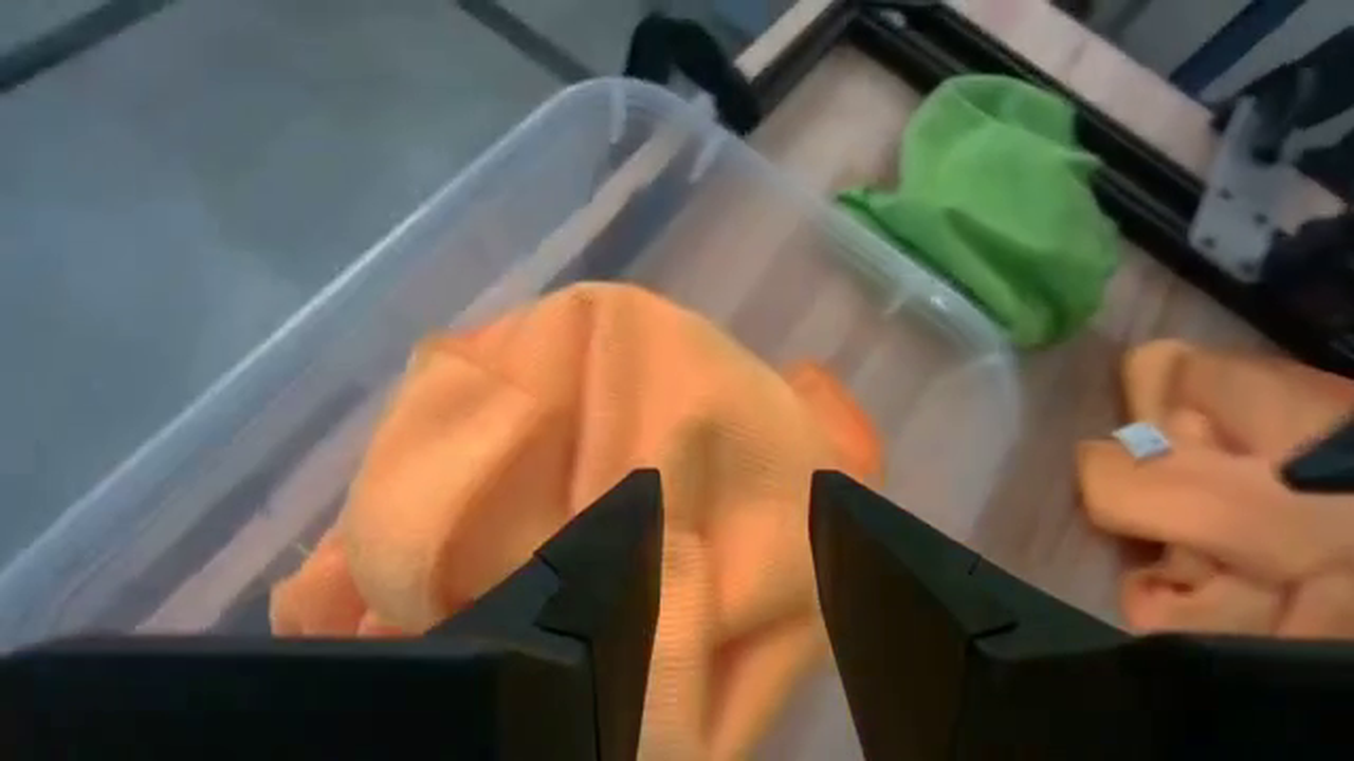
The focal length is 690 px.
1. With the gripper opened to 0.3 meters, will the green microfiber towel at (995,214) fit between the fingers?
yep
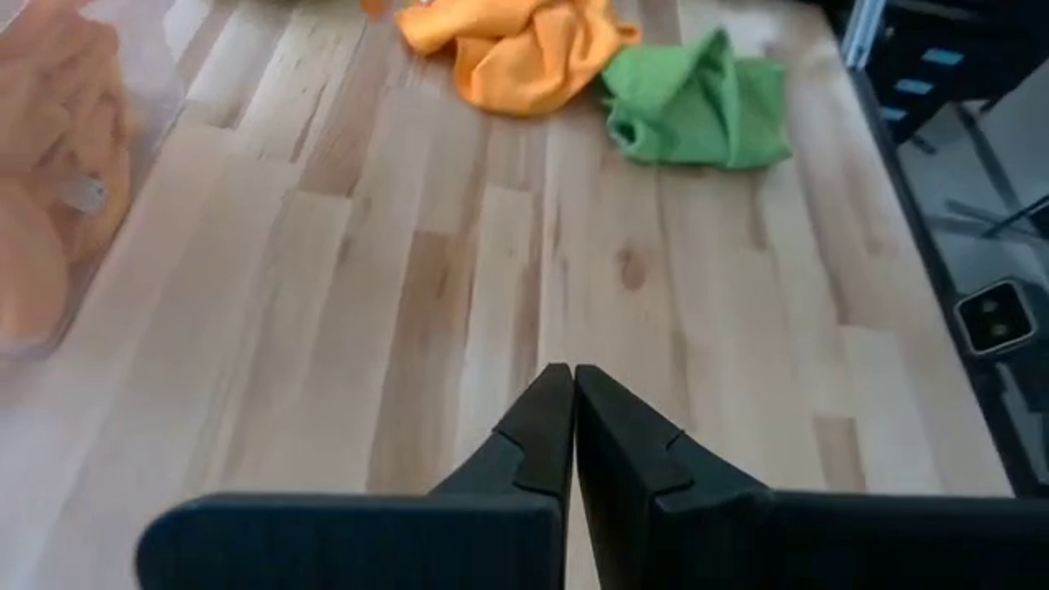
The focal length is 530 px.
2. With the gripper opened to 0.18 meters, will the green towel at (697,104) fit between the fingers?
yep
